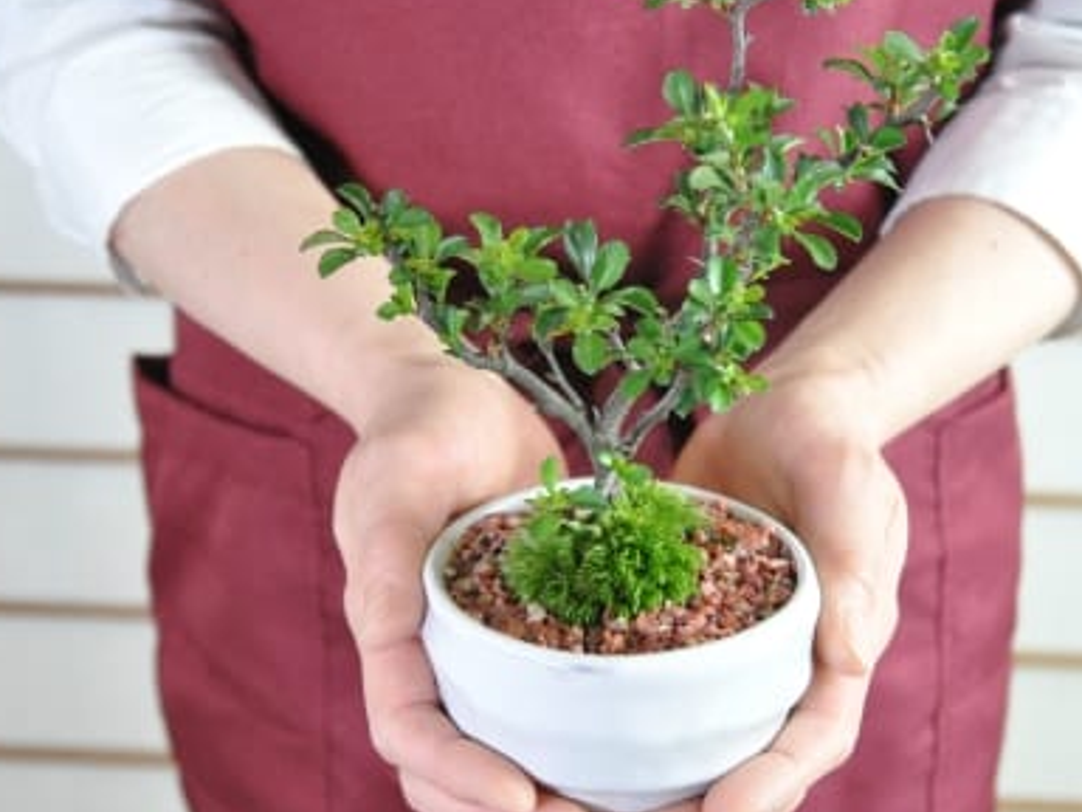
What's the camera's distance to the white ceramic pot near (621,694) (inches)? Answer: Approximately 26.7 in.
